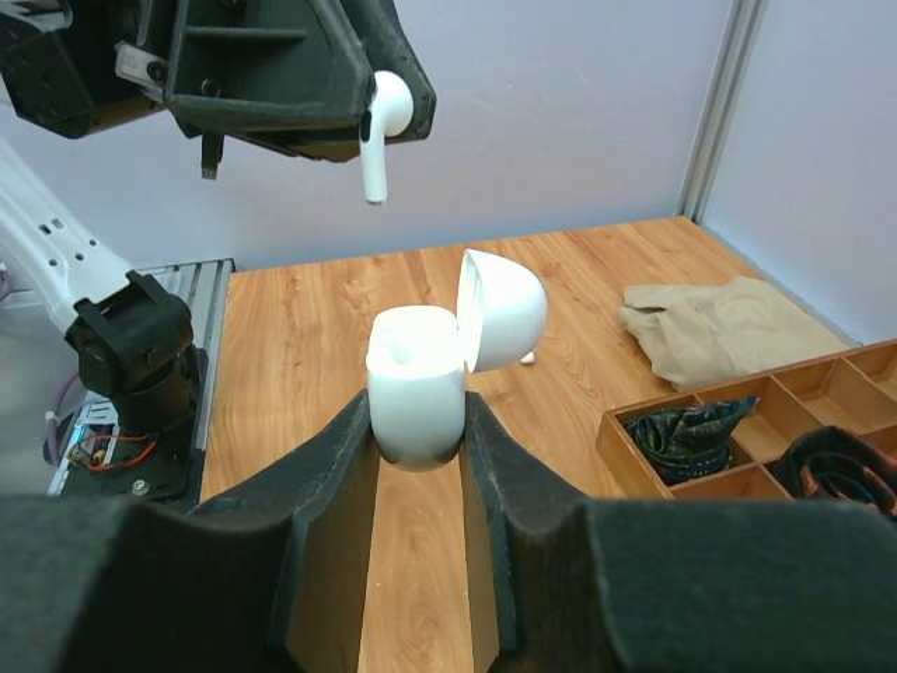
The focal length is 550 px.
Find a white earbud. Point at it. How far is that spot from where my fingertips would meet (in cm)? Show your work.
Where the fingertips would meet: at (420, 404), depth ≈ 14.9 cm
White earbud: at (387, 118), depth ≈ 13.8 cm
Forward = object depth − fingertip depth = 13.8 − 14.9 = -1.1 cm
Right of the fingertips ≈ -0.8 cm
Down from the fingertips ≈ -7.4 cm
Distance = √(forward² + right² + down²) = √((-1.1)² + (-0.8)² + (-7.4)²) = 7.5 cm
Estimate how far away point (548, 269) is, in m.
0.753
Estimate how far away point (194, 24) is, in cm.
16.6
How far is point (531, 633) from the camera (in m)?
0.054
